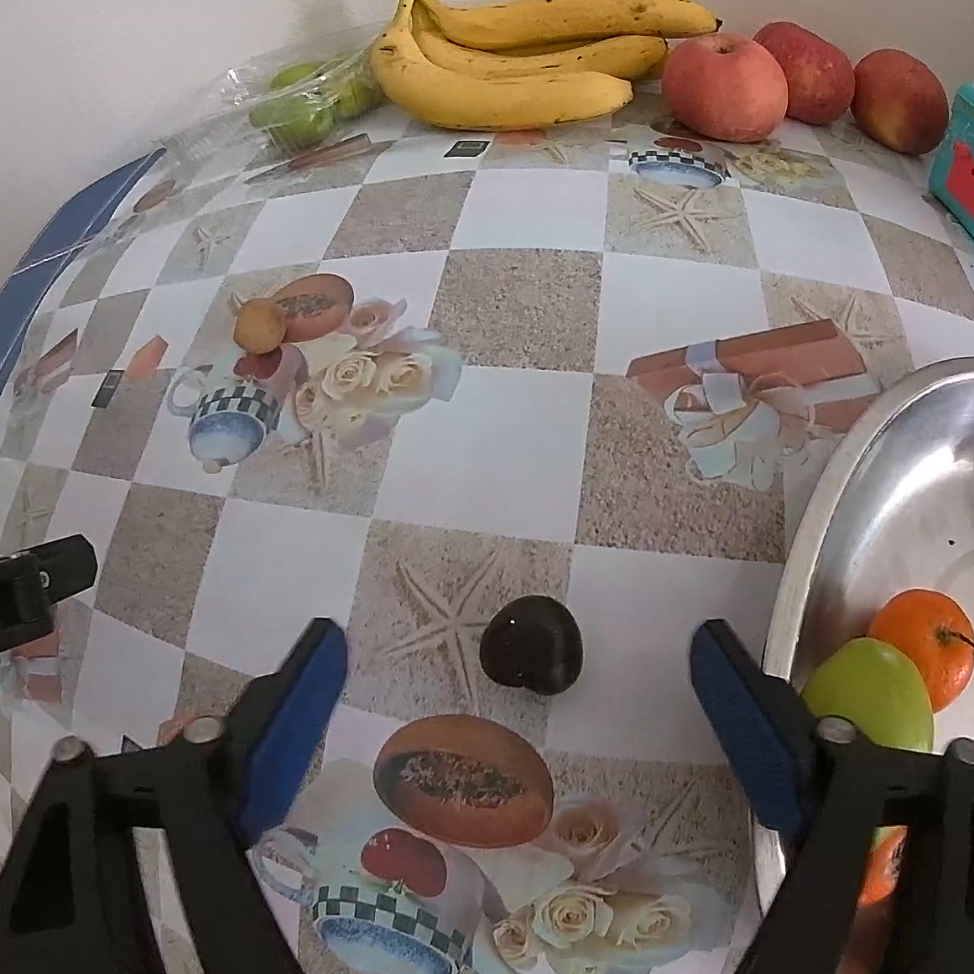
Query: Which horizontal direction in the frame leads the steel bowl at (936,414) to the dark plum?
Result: Left.
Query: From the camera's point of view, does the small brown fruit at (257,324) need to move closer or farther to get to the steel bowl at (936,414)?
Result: Closer.
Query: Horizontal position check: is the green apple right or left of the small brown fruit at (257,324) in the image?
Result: Right.
